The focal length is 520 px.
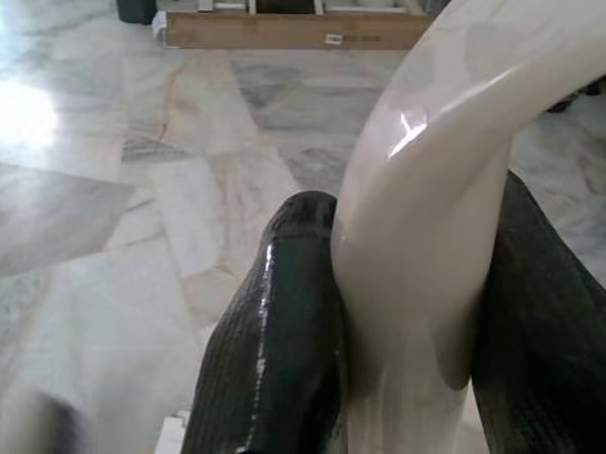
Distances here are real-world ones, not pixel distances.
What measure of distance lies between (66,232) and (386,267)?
108.1cm

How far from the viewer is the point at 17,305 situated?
0.920 metres

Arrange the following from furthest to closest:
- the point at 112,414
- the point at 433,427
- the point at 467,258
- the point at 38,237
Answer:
the point at 38,237
the point at 112,414
the point at 433,427
the point at 467,258

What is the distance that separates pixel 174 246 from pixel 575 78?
0.985 m

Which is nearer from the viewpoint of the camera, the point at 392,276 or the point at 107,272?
the point at 392,276

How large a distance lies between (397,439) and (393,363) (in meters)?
0.025

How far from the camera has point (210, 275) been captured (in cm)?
97.3

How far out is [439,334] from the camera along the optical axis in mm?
67

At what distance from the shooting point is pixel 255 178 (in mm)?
1180

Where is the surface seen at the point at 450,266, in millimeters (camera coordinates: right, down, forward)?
(18, 5, 61)

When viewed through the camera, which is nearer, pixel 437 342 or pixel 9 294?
pixel 437 342

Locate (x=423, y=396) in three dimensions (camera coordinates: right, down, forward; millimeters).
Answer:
(18, 26, 78)

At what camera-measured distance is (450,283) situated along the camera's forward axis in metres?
0.062

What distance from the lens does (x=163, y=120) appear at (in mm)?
1325

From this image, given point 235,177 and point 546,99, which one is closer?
point 546,99

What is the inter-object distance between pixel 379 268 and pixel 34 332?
0.951m

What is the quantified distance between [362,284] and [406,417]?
31 mm

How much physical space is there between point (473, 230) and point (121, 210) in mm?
1098

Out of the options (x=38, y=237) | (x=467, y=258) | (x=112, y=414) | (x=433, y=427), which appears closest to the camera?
(x=467, y=258)

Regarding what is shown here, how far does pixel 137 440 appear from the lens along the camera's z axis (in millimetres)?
770

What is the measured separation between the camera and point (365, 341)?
70mm

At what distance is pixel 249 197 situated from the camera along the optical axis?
113.2 centimetres

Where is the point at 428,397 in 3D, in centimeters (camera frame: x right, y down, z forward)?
(1.9, 2.6, 7.9)
